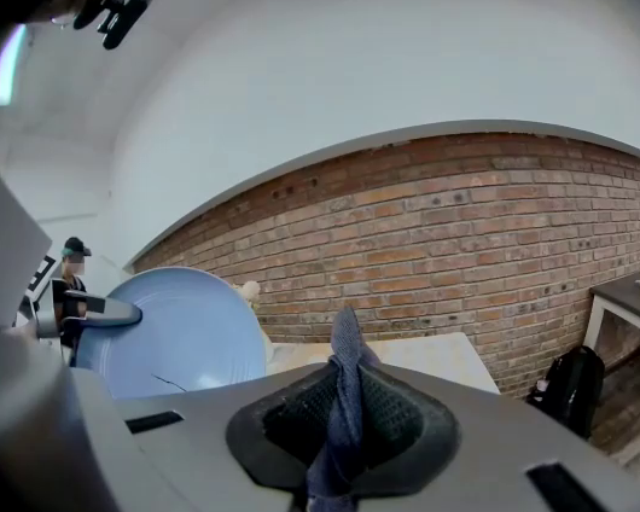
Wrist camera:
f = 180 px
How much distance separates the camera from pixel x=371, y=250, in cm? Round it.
Estimated at 70 centimeters.
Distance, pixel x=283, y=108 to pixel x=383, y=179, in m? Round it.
They're about 0.49 meters apart.
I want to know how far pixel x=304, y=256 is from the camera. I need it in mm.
The camera is 820 millimeters from pixel x=304, y=256.
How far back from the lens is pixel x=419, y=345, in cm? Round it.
I'd estimate 49 centimeters.
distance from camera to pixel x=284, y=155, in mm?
Pixel x=284, y=155 sits about 653 millimeters away.
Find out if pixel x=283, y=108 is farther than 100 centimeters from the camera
No.
